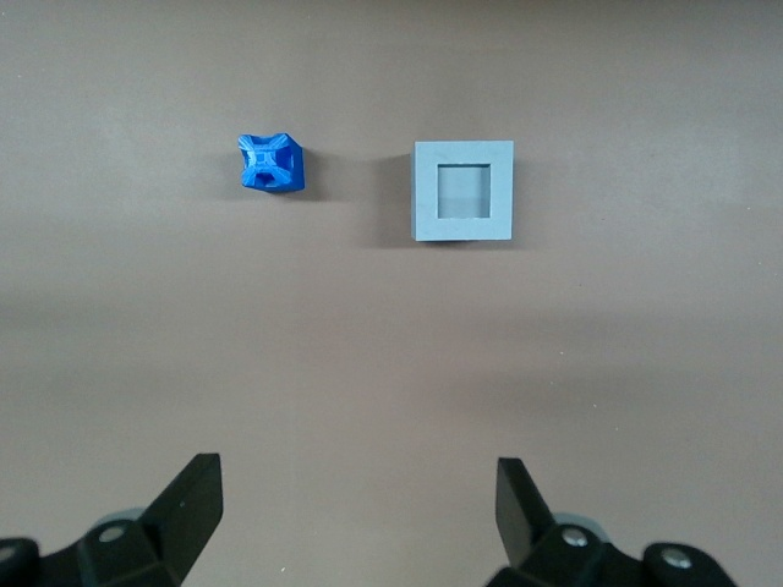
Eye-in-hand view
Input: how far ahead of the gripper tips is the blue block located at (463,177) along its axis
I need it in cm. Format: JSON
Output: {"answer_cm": 30.6}
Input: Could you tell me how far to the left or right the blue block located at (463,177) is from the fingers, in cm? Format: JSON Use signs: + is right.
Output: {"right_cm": 7.0}
